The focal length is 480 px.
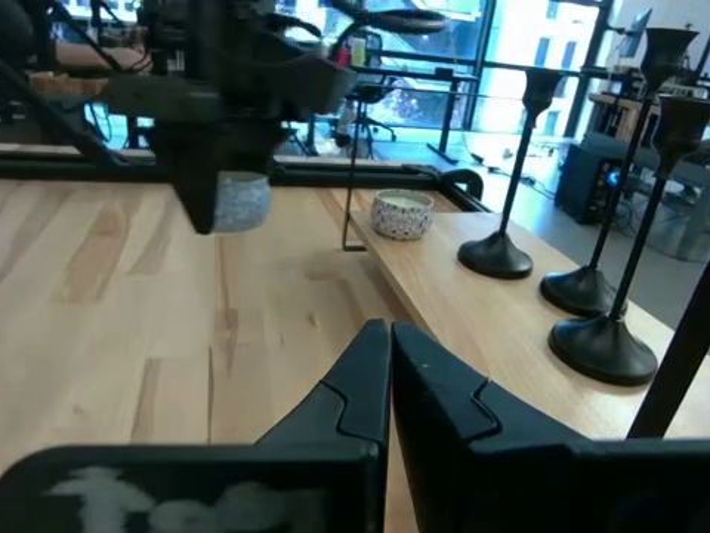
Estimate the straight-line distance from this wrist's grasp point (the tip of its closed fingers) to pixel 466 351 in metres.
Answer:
0.22

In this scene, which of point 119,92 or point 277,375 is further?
point 277,375

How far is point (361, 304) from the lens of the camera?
0.45 metres

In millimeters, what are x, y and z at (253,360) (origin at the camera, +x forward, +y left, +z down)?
(357, 75, 70)

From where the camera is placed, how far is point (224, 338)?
378 millimetres

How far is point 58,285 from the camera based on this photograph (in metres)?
0.42

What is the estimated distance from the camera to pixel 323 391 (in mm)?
72

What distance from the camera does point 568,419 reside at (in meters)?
0.27

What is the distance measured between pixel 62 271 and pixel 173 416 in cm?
23.2

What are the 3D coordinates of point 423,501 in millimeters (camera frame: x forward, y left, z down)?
(79, -11, 39)

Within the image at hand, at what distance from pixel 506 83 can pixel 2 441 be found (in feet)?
14.50

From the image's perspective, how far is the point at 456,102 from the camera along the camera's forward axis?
13.377 feet

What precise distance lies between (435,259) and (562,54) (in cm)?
441.5

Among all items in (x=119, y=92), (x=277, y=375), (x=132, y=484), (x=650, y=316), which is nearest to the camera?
(x=132, y=484)

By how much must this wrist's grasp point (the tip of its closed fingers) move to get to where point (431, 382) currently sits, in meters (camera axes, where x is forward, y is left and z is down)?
(-0.034, -0.001, 0.000)

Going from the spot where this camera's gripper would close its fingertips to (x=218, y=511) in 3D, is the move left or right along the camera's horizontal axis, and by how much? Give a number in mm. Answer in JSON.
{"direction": "left", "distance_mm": 21}

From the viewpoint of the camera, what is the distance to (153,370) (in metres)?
0.34

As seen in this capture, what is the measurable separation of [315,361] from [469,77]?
4.13 metres

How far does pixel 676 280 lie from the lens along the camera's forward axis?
8.800ft

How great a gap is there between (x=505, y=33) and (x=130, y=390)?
441.6 cm

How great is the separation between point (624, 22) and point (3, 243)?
465.2cm

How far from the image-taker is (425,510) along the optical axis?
0.257ft

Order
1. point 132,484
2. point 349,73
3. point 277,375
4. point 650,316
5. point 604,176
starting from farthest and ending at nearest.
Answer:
point 604,176, point 650,316, point 277,375, point 349,73, point 132,484

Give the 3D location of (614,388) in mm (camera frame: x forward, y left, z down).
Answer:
(295, -160, 75)

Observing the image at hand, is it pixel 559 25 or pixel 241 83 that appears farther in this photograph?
pixel 559 25

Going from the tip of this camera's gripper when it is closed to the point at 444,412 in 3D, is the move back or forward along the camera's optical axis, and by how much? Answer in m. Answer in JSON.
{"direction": "back", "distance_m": 0.043}

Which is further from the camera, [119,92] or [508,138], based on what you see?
[508,138]
